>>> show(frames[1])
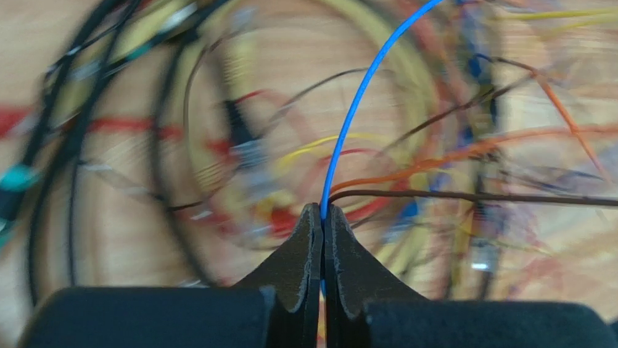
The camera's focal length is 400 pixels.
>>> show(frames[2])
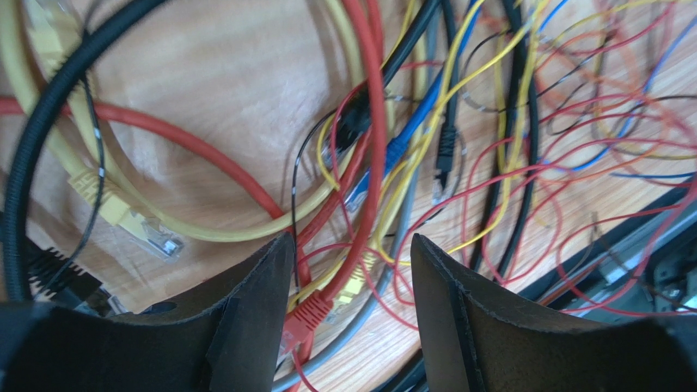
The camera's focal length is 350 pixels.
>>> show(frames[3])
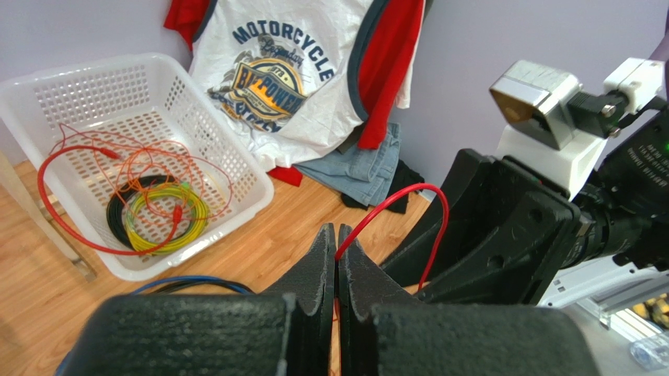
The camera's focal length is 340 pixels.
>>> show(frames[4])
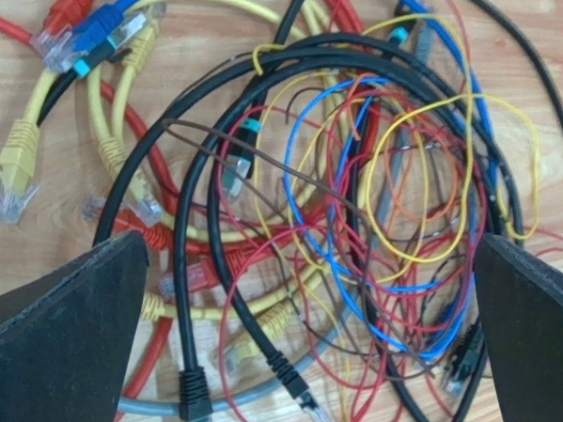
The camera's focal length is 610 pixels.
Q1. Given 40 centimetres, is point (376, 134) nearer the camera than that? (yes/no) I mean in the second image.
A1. yes

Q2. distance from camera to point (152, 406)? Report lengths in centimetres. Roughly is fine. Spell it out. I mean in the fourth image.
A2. twenty-eight centimetres

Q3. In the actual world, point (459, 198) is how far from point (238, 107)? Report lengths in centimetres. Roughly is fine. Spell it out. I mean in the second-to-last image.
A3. fifty-five centimetres

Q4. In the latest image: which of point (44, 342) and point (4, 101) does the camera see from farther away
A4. point (4, 101)

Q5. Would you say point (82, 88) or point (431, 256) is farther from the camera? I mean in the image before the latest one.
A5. point (82, 88)

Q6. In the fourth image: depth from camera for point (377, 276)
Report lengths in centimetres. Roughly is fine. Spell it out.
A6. thirty-five centimetres

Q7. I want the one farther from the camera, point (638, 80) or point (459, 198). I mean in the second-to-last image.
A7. point (459, 198)

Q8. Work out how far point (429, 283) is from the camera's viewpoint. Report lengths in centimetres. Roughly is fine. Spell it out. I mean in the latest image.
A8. thirty-five centimetres

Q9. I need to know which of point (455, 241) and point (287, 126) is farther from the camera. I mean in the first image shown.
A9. point (455, 241)

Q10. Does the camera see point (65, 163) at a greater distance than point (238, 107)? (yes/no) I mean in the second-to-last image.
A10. no

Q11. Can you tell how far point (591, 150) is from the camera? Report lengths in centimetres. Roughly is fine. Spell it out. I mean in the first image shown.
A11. thirty-five centimetres

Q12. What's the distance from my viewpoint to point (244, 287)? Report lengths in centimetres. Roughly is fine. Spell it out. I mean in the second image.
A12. nine centimetres

